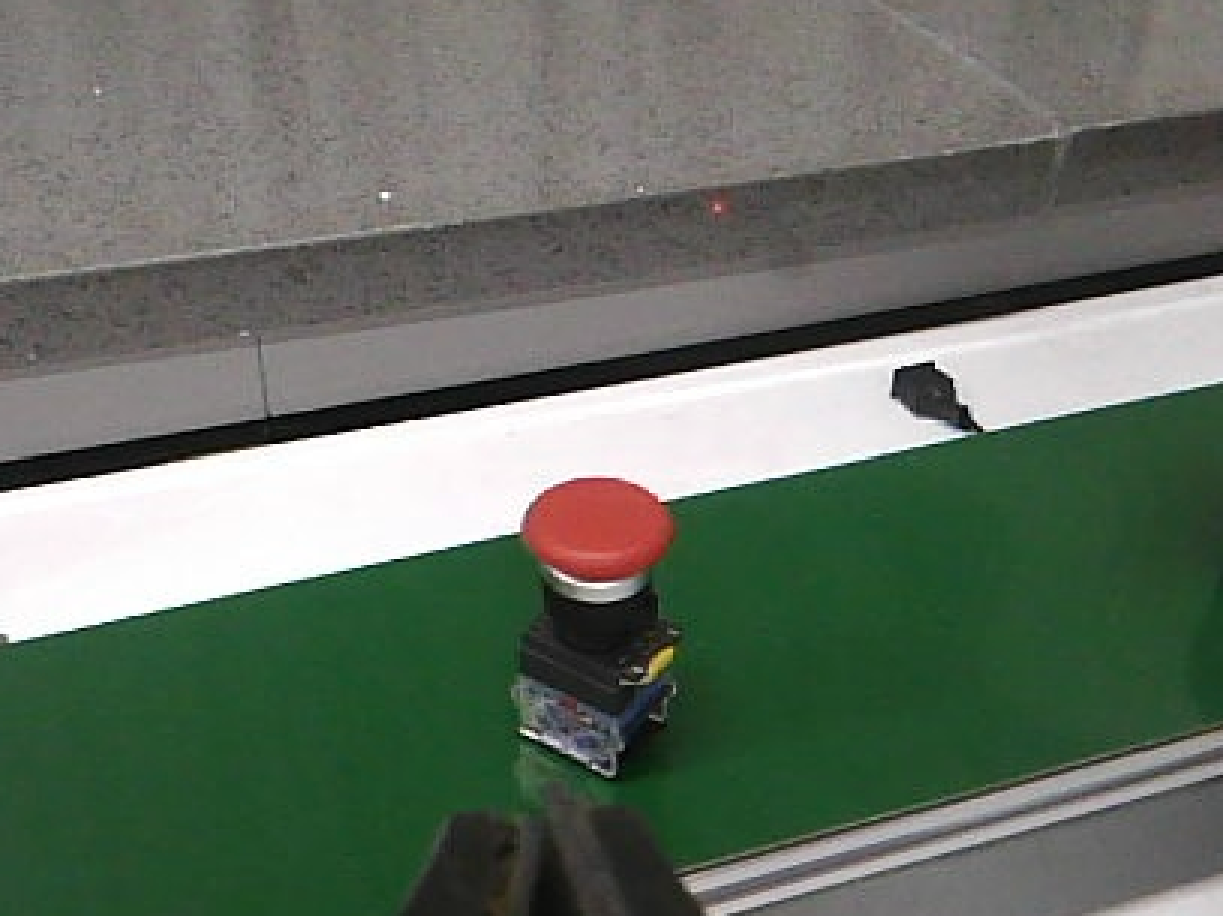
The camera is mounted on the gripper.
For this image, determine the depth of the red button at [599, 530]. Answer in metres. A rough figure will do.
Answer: About 0.36 m.
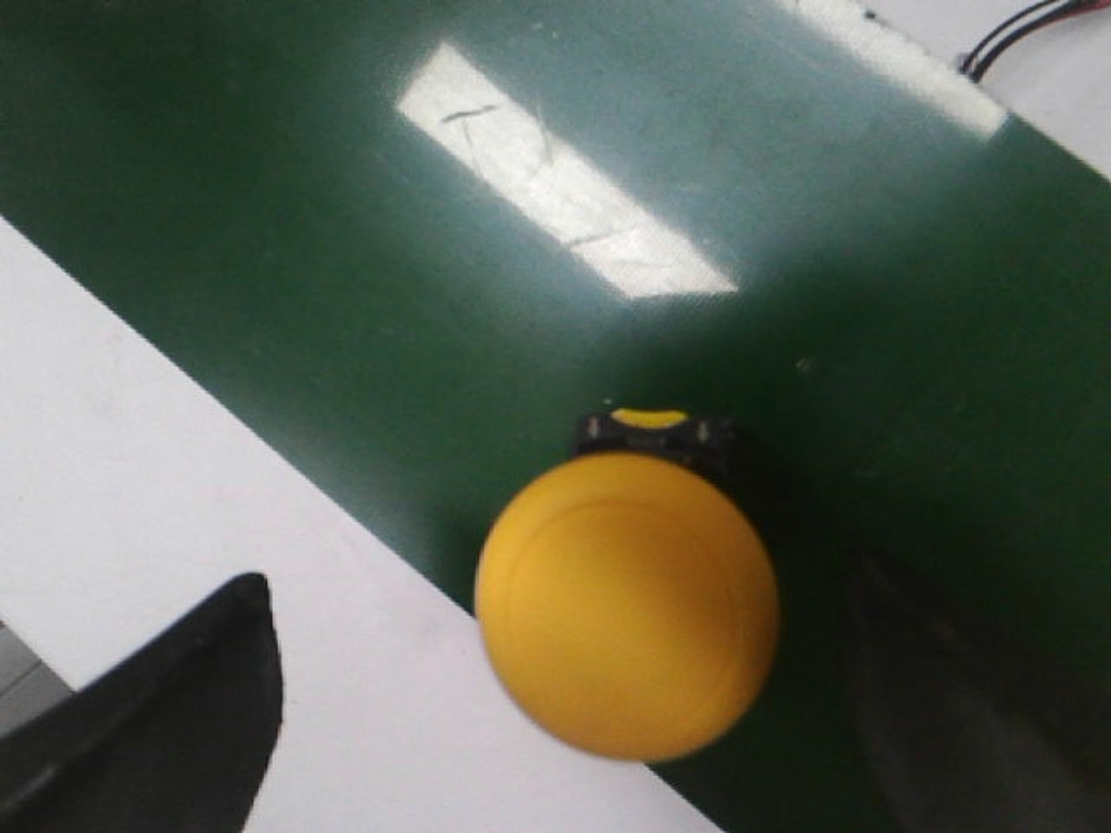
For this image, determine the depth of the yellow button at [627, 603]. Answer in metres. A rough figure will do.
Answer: About 0.11 m.
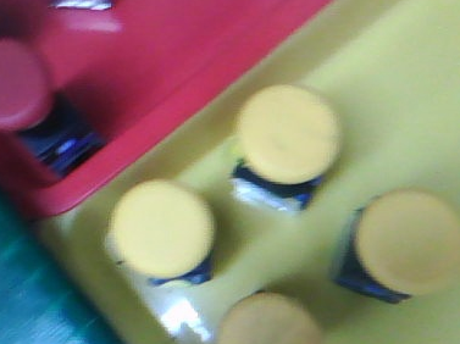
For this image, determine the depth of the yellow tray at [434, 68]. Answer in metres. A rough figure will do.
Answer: About 0.29 m.
